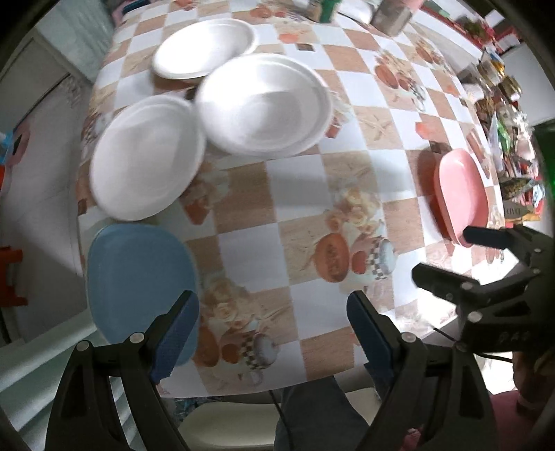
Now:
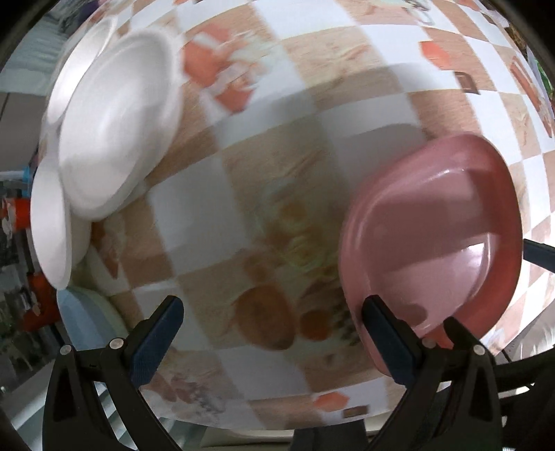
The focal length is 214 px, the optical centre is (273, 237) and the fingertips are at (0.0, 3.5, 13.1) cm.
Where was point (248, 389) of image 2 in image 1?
[305, 328]
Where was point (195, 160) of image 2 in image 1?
[306, 154]
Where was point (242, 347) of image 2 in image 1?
[312, 280]
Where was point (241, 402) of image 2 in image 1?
[295, 345]
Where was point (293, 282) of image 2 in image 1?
[351, 232]
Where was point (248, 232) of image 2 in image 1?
[332, 200]
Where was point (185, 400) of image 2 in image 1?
[231, 358]
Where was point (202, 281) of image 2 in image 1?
[298, 227]
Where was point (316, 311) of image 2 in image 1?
[361, 251]
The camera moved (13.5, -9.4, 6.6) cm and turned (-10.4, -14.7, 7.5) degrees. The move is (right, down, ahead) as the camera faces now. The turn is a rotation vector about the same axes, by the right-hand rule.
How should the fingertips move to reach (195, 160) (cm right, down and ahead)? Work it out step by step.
Match in image 1: (306, 154)
Lens distortion: small
With the camera's turn undone = (306, 154) rotated by (10.4, 14.7, -7.5) degrees = (356, 88)
Shift in x = 356 − 195 = 161 px
Pixels from centre = 356 − 273 = 83 px
Depth = (focal length × move right − pixels from centre × move ahead) / shift = (214 × 13.5 − 83 × 6.6) / 161 = (2889 − 547.8) / 161 = 2341.2 / 161 = 14.5 cm
Right of the camera ≈ -5.8 cm
Down from the camera ≈ -5.7 cm
From the fingertips = (right, down, depth) − fingertips = (-5.8, -5.7, 14.5) − (0.0, 3.5, 13.1) = (-5.8, -9.2, 1.4) cm
Would closing now pinch that exact spot? no
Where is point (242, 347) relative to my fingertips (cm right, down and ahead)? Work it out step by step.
Match in image 1: (312, 280)
Lens distortion: noticeable, but triangulation still works here
With the camera's turn undone = (312, 280) rotated by (10.4, 14.7, -7.5) degrees = (375, 233)
Shift in x = 375 − 242 = 133 px
Pixels from centre = 375 − 273 = 102 px
Depth = (focal length × move right − pixels from centre × move ahead) / shift = (214 × 13.5 − 102 × 6.6) / 133 = (2889 − 673.2) / 133 = 2215.8 / 133 = 16.7 cm
Right of the camera ≈ -2.7 cm
Down from the camera ≈ 9.5 cm
From the fingertips = (right, down, depth) − fingertips = (-2.7, 9.5, 16.7) − (0.0, 3.5, 13.1) = (-2.7, 6.0, 3.6) cm
Would closing now pinch that exact spot? no
